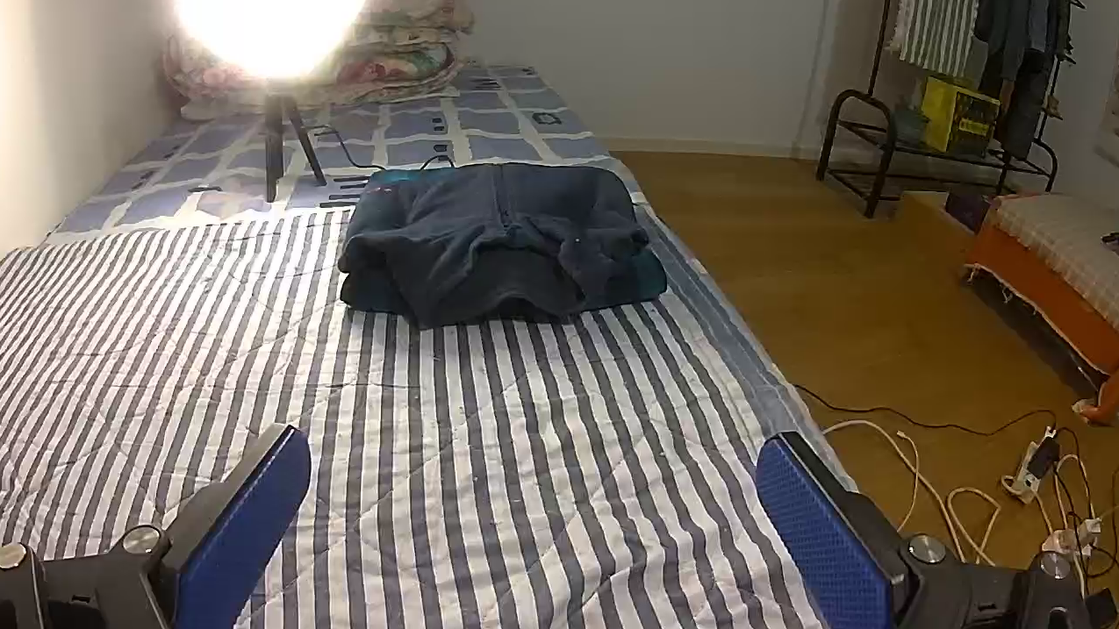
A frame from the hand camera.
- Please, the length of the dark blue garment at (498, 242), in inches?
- close to 12.5 in
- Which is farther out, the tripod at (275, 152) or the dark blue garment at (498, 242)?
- The tripod is the more distant one.
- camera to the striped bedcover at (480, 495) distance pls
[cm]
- Depth: 36.5 cm.
